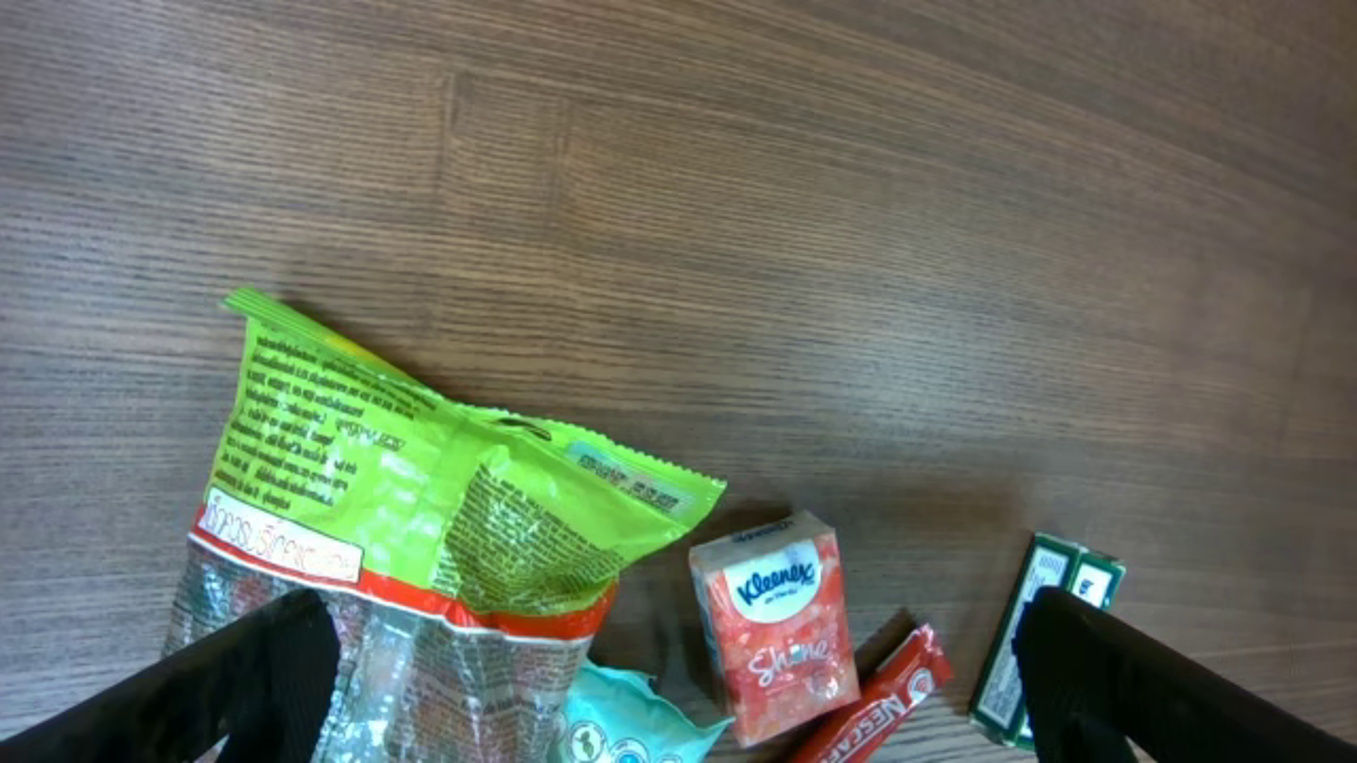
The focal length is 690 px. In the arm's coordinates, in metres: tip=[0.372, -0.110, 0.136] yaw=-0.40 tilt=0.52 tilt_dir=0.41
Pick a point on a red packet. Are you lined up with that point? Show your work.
Red packet: pixel (766, 571)
Going straight down, the gripper lands at: (536, 467)
Gap right in the picture ≈ 0.083 m
Gap up in the picture ≈ -0.045 m
Picture right, in the arm's axes = (cos(yaw), sin(yaw)) = (cos(-0.40), sin(-0.40)) = (0.921, -0.389)
Picture up, in the arm's axes = (-sin(yaw), cos(yaw)) = (0.389, 0.921)
Move = gap right × picture right + gap up × picture up = 0.083 × (0.921, -0.389) + (-0.045) × (0.389, 0.921) = (0.059, -0.074) m
New position = tip + move = (0.372, -0.110) + (0.059, -0.074) = (0.431, -0.184) m
Length of the move = √(0.059² + (-0.074)²) = 0.095 m
Lined up (within 0.02 m)? 0.095 ≥ 0.02, so no
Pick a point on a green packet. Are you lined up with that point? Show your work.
Green packet: pixel (469, 511)
Going straight down, the gripper lands at: (536, 467)
Gap right in the picture ≈ -0.019 m
Gap up in the picture ≈ -0.010 m
Picture right, in the arm's axes = (cos(yaw), sin(yaw)) = (cos(-0.40), sin(-0.40)) = (0.921, -0.389)
Picture up, in the arm's axes = (-sin(yaw), cos(yaw)) = (0.389, 0.921)
Move = gap right × picture right + gap up × picture up = -0.019 × (0.921, -0.389) + (-0.010) × (0.389, 0.921) = (-0.021, -0.002) m
New position = tip + move = (0.372, -0.110) + (-0.021, -0.002) = (0.351, -0.112) m
Length of the move = √((-0.021)² + (-0.002)²) = 0.021 m
Lined up (within 0.02 m)? 0.021 ≥ 0.02, so no
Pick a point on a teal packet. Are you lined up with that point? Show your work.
Teal packet: pixel (624, 728)
Going straight down, the gripper lands at: (536, 467)
Gap right in the picture ≈ 0.032 m
Gap up in the picture ≈ -0.095 m
Picture right, in the arm's axes = (cos(yaw), sin(yaw)) = (cos(-0.40), sin(-0.40)) = (0.921, -0.389)
Picture up, in the arm's axes = (-sin(yaw), cos(yaw)) = (0.389, 0.921)
Move = gap right × picture right + gap up × picture up = 0.032 × (0.921, -0.389) + (-0.095) × (0.389, 0.921) = (-0.007, -0.100) m
New position = tip + move = (0.372, -0.110) + (-0.007, -0.100) = (0.365, -0.210) m
Length of the move = √((-0.007)² + (-0.100)²) = 0.100 m
Lined up (within 0.02 m)? 0.100 ≥ 0.02, so no
